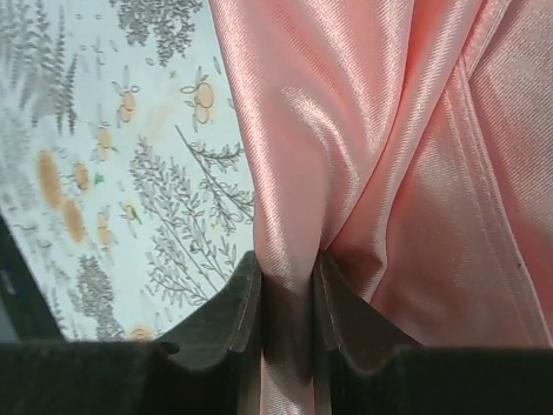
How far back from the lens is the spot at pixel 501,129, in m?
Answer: Roughly 0.102 metres
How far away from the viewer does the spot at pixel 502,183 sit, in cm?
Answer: Roughly 10.4 centimetres
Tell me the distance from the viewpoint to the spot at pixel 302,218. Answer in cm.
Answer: Roughly 11.8 centimetres
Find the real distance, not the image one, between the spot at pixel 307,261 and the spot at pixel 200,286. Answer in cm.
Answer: Roughly 10.5 centimetres
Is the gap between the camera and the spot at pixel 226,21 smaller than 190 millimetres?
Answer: Yep
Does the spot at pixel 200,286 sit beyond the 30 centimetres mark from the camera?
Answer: Nope
